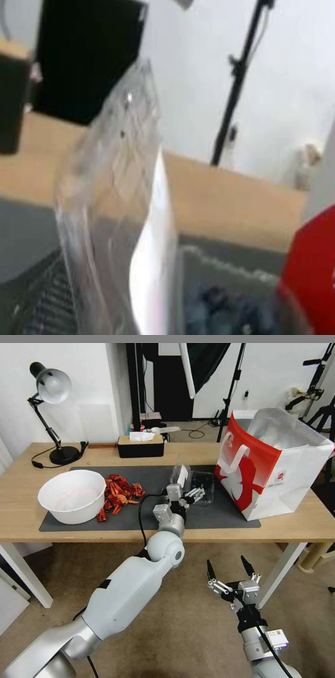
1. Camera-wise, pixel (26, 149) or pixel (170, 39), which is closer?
Pixel (26, 149)
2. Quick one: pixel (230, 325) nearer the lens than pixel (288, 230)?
Yes
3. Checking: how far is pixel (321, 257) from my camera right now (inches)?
Approx. 12.0 inches
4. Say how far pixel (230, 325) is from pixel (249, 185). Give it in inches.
Approx. 13.2 inches
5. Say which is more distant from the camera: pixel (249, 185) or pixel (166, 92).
Pixel (166, 92)
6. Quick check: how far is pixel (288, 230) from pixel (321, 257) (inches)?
Approx. 6.8 inches
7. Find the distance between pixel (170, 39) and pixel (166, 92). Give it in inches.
Approx. 10.1 inches
